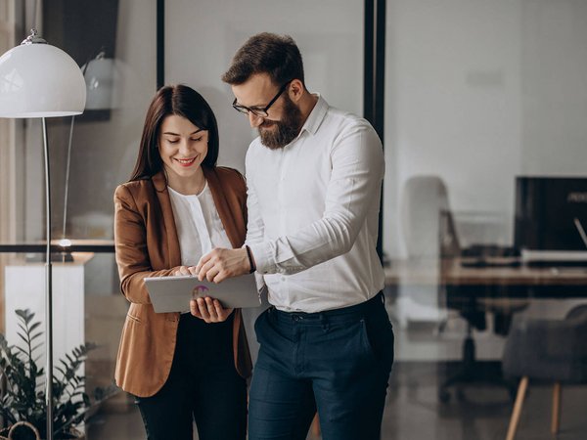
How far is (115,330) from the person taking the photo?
3.62 metres

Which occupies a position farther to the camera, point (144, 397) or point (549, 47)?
point (549, 47)

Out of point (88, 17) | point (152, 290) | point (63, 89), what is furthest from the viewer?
point (88, 17)

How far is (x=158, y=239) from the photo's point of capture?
98.3 inches

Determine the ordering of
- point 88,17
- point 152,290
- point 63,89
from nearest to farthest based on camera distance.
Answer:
1. point 152,290
2. point 63,89
3. point 88,17

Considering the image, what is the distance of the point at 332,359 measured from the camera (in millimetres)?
2254

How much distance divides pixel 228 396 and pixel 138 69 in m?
1.64

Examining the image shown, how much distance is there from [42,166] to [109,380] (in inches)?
39.9

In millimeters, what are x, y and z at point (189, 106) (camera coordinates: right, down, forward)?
(-322, -352, 2465)

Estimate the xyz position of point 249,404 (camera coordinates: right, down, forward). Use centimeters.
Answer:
(-13, 56, 242)

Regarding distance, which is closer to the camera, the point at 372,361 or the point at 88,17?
the point at 372,361

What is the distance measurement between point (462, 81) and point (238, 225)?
1.47 meters

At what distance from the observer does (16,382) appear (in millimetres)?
3473

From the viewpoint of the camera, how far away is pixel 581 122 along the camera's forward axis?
140 inches

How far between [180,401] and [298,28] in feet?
5.77

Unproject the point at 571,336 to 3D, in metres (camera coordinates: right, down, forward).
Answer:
(1.28, 0.54, 3.67)

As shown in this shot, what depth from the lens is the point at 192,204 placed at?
2559 mm

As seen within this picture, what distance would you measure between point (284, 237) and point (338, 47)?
64.6 inches

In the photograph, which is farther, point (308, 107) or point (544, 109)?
point (544, 109)

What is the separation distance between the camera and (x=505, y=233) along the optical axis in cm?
357

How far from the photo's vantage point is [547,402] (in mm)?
3689

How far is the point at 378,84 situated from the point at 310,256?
1.61 m

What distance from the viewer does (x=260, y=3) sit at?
11.5 ft
